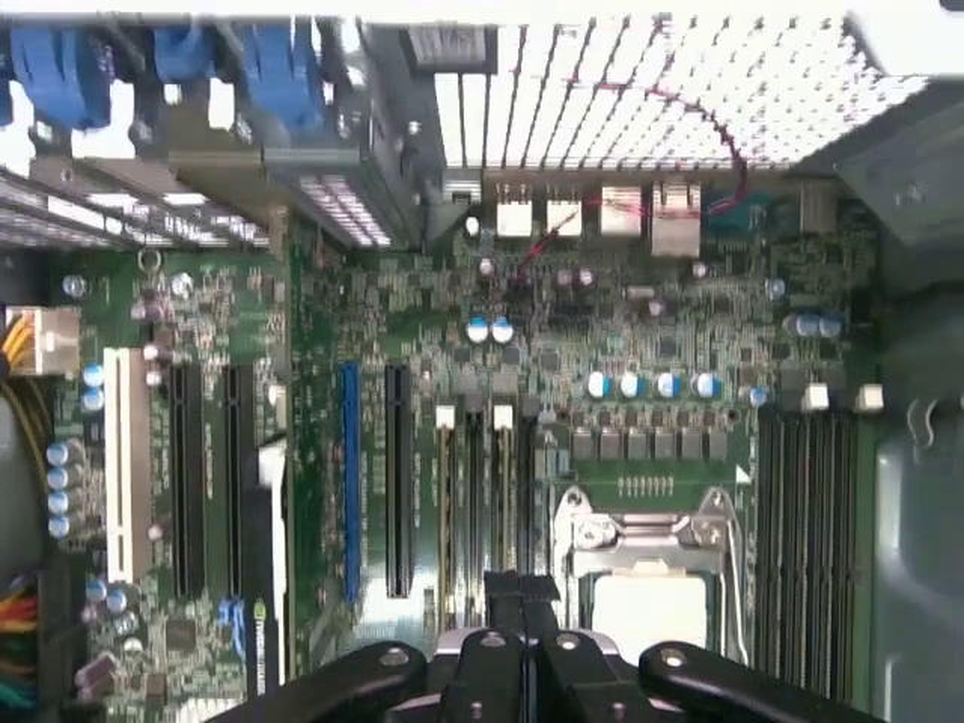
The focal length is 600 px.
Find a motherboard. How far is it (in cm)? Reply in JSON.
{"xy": [329, 436], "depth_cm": 19.7}
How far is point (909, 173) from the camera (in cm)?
16.0
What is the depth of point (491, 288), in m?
0.230
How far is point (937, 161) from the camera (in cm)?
15.0
